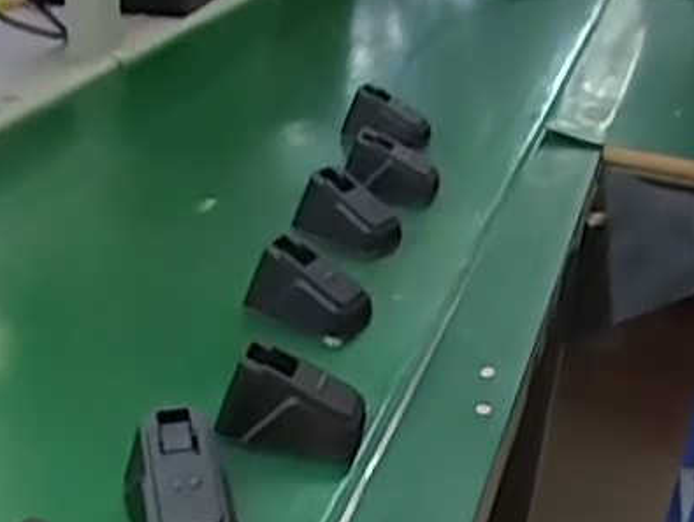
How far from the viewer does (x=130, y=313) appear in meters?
1.144

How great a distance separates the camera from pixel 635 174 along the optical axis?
89.7 cm

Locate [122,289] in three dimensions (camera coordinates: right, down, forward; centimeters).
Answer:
(-23.8, 3.0, 112.9)

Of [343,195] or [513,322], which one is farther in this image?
[343,195]

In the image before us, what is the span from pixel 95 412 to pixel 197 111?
1.275 feet

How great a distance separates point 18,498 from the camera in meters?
1.316

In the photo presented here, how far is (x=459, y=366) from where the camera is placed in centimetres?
58.0

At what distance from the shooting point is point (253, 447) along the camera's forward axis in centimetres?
51.1

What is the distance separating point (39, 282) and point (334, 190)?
0.540 m

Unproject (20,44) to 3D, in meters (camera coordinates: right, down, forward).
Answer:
(-0.328, -0.217, 1.076)

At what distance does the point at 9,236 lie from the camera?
1.108 metres

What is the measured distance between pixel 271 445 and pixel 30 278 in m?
0.702

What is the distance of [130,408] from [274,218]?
0.279 metres

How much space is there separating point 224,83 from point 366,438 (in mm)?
650

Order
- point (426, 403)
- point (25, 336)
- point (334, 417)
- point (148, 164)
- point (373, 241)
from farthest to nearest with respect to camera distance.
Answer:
point (25, 336) > point (148, 164) > point (373, 241) > point (426, 403) > point (334, 417)

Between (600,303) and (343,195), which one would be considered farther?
(600,303)

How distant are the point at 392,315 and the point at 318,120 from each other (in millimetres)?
763

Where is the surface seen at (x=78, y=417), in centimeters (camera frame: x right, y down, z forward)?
(-31.4, 18.3, 124.4)

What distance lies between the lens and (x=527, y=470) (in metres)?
1.105

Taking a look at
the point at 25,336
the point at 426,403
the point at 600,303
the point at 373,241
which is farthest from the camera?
the point at 25,336

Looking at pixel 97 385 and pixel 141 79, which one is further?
pixel 97 385

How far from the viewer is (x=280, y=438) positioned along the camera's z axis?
0.510 m

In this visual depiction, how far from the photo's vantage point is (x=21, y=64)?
3.552 feet
